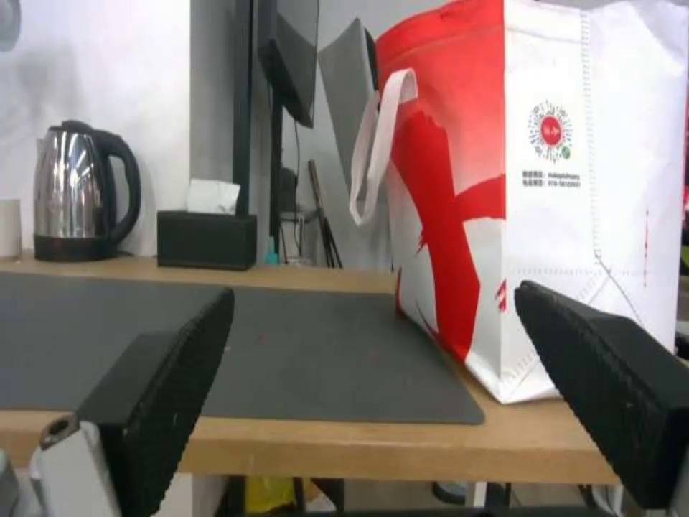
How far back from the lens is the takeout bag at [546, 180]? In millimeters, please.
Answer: ~312 mm
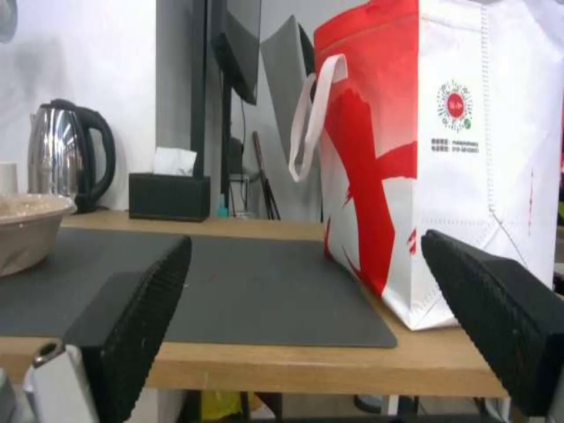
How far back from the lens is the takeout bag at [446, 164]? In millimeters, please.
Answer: ~311 mm
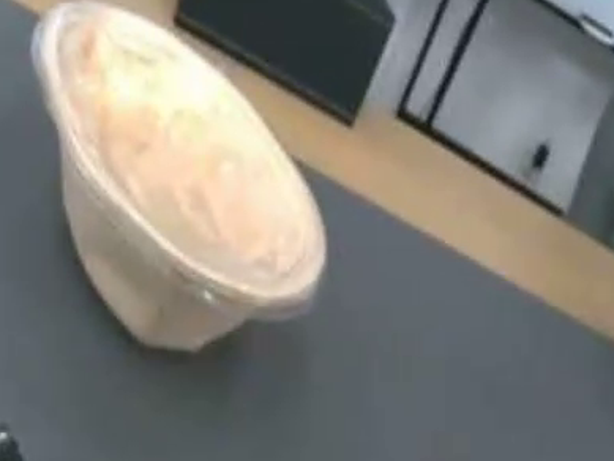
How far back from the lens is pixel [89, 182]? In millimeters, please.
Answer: ~319 mm
